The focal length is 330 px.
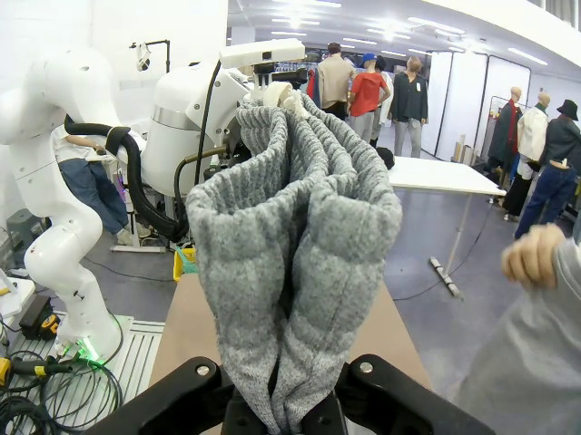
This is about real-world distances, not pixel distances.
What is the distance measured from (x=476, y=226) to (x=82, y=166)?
3736 millimetres

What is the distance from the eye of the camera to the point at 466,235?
299.9 centimetres

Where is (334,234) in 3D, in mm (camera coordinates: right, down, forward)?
(9, 2, 67)

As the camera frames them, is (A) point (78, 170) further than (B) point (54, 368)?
Yes

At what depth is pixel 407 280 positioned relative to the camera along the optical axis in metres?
2.34

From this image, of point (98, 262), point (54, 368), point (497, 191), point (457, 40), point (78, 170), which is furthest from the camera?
point (457, 40)

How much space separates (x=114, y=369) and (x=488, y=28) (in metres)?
5.61

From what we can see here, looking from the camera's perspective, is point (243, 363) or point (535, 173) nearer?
point (243, 363)

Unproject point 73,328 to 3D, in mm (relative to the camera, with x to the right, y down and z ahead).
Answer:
(-565, 267, 700)

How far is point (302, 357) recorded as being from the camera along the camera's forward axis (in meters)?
0.08

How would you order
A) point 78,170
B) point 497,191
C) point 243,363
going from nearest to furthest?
point 243,363 < point 497,191 < point 78,170

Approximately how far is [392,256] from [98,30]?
4084mm

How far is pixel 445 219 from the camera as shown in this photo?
130.62 inches

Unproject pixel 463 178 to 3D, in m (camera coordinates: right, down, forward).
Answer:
(1.146, -0.321, 1.963)

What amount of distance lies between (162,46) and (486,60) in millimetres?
4893

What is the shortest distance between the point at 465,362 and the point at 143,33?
437.1 centimetres

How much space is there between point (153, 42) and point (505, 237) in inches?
146.89

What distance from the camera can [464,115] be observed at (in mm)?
4944

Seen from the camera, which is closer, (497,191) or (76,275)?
(76,275)

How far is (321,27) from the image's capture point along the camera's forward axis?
5.36 meters

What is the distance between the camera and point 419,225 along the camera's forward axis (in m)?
3.15

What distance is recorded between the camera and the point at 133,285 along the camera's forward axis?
211.5cm

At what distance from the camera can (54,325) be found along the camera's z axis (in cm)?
77.7
